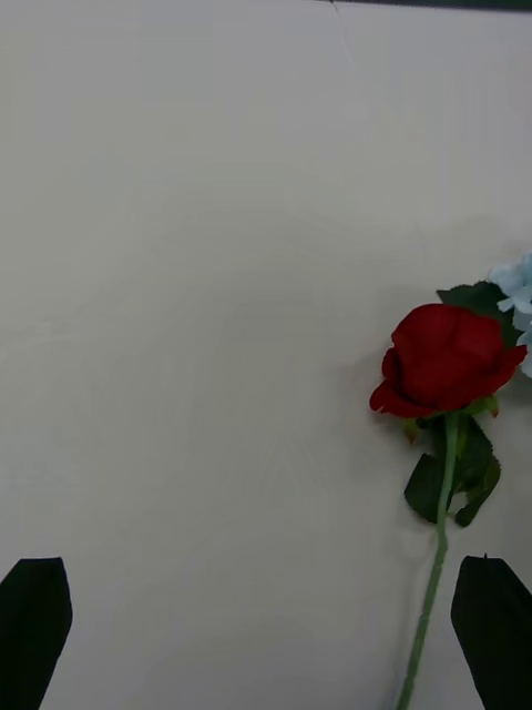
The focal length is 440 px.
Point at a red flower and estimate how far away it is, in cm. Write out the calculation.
Position in the image: (431, 358)
Edge pixels: (388, 349), (500, 385)
Size in pixels = √((500 − 388)² + (385 − 349)²) = 118 px
Physical size ≈ 7.3 cm
Distance from the camera = focal length × physical size / size in pixels = 440 × 7.3 / 118 = 27.2 cm
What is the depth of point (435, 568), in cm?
27.5
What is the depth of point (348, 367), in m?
0.303
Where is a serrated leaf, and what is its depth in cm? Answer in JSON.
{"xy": [482, 296], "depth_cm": 33.6}
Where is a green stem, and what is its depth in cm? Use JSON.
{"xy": [451, 423], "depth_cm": 27.0}
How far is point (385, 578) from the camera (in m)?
0.268
